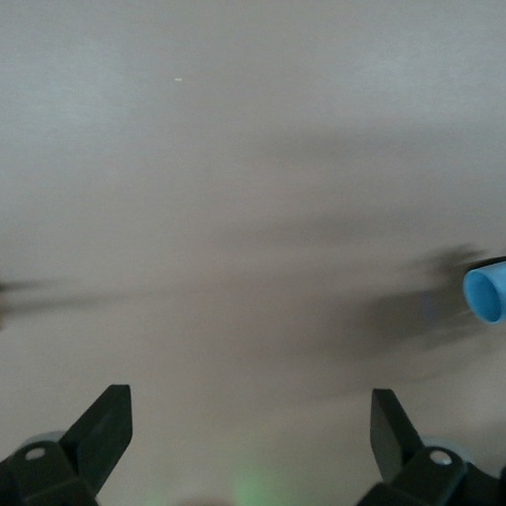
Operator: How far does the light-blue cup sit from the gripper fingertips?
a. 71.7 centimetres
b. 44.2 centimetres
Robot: b
